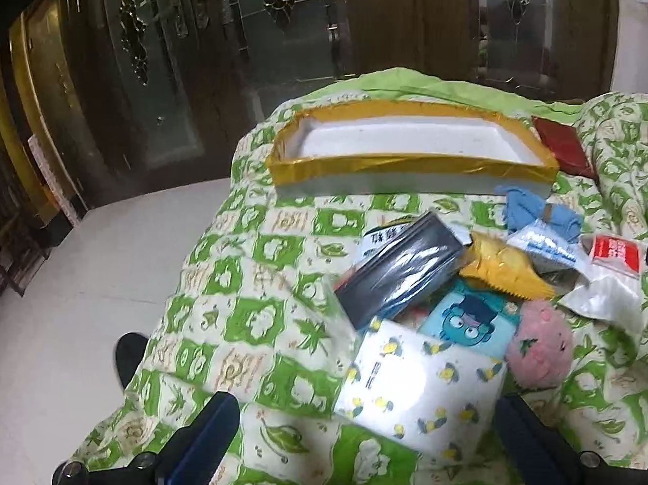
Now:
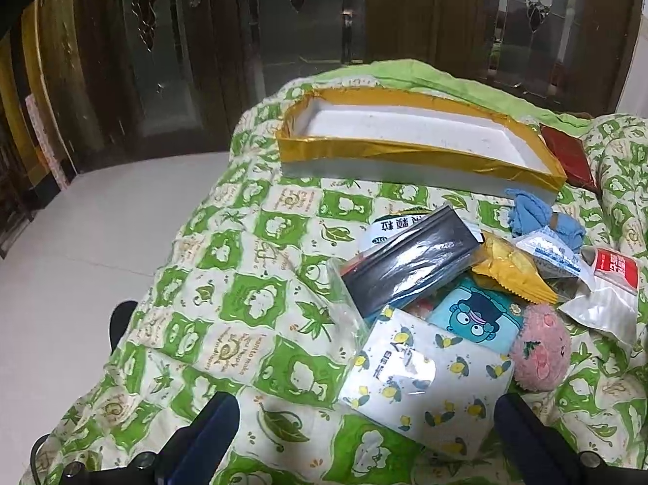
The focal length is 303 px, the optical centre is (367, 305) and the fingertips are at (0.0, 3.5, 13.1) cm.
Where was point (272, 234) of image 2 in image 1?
[269, 256]
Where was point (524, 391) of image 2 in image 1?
[525, 390]
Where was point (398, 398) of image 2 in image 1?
[391, 407]
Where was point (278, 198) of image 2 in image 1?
[274, 220]
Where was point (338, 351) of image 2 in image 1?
[336, 364]
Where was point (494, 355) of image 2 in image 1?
[484, 357]
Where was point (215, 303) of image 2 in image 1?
[220, 326]
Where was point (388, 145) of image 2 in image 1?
[376, 158]
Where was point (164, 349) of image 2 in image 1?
[176, 373]
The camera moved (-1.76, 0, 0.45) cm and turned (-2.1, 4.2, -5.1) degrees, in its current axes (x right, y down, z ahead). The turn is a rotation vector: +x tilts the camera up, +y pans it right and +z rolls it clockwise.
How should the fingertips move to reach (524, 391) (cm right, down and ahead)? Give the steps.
Same point in image 1: (525, 390)
Lens distortion: large, but it mostly cancels out here
Without the rotation = (525, 390) rotated by (2.1, -4.2, 5.1) degrees = (489, 388)
Shift in x = 489 - 524 = -35 px
Pixels from centre = 489 - 367 = 122 px
Depth = (focal length * move right - pixels from centre * move ahead) / shift = (303 * (-1.76) - 122 * 0.45) / (-35) = (-533.28 - 54.9) / (-35) = -588.18 / (-35) = 16.8 cm
Right of the camera ≈ 10.0 cm
Down from the camera ≈ 5.5 cm
Offset = (right, down, depth) - fingertips = (10.0, 5.5, 16.8) - (0.0, 3.5, 13.1) = (10.0, 2.0, 3.7) cm
Would the fingertips close on that exact spot? no
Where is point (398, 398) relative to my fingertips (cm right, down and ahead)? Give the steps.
Same point in image 1: (391, 407)
Lens distortion: small
Without the rotation = (391, 407) rotated by (2.1, -4.2, 5.1) degrees = (360, 395)
Shift in x = 360 - 398 = -38 px
Pixels from centre = 360 - 367 = -7 px
Depth = (focal length * move right - pixels from centre * move ahead) / shift = (303 * (-1.76) - (-7) * 0.45) / (-38) = (-533.28 - (-3.15)) / (-38) = -530.13 / (-38) = 14.0 cm
Right of the camera ≈ 1.5 cm
Down from the camera ≈ 4.5 cm
Offset = (right, down, depth) - fingertips = (1.5, 4.5, 14.0) - (0.0, 3.5, 13.1) = (1.5, 1.0, 0.9) cm
Would the fingertips close on that exact spot? maybe
